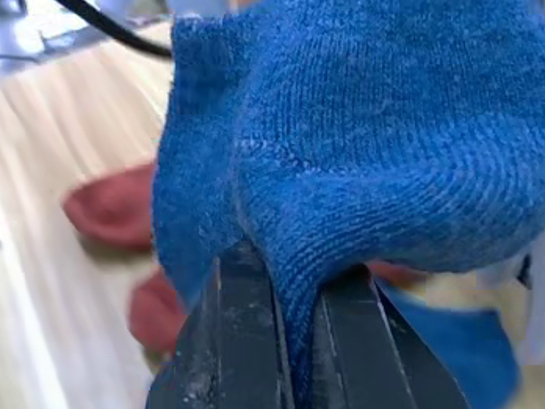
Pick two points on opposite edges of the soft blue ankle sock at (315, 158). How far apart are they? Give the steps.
Actual size ≈ 9.0 cm
Edges: (160, 263), (539, 8)
Size in pixels = √((539 - 160)² + (263 - 8)²) = 457 px
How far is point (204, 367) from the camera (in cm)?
6.8
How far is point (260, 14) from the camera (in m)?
0.112
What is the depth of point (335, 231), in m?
0.078
